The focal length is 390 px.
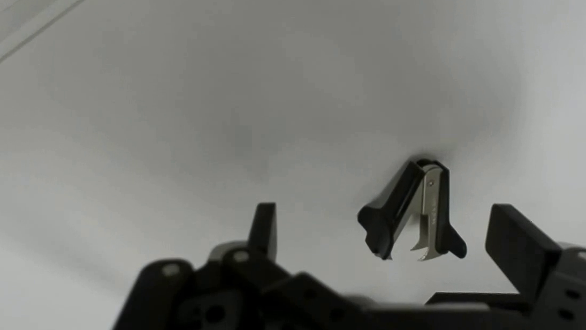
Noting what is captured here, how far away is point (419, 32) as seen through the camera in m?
0.159

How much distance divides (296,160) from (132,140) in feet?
0.246

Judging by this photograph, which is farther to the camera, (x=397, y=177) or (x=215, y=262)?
(x=397, y=177)

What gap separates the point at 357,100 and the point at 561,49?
3.68 inches

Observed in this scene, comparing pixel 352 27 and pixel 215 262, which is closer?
pixel 215 262

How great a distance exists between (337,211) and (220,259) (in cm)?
11.7

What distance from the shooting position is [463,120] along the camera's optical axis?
0.192 metres

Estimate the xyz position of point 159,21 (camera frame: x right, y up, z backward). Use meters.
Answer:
(-0.048, 0.051, -0.144)

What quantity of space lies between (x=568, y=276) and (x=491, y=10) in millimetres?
110

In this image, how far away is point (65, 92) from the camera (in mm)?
156

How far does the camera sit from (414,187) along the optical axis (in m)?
0.195

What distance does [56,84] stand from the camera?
153 millimetres

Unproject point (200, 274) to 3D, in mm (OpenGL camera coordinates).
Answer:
(-27, -32, -115)

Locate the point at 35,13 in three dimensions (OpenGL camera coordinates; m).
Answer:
(-0.165, 0.097, -0.260)

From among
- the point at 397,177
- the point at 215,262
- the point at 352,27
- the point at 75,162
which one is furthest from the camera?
the point at 397,177

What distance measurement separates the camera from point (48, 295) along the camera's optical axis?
0.244 metres

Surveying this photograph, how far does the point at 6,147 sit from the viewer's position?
16.8cm

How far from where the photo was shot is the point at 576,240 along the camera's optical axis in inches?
10.74

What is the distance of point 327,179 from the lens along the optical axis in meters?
0.205

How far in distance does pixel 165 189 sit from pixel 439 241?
0.144 meters

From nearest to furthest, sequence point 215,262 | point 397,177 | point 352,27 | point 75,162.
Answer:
point 215,262 → point 352,27 → point 75,162 → point 397,177

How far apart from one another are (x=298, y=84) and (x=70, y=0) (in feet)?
0.280

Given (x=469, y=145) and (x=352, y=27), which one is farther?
(x=469, y=145)
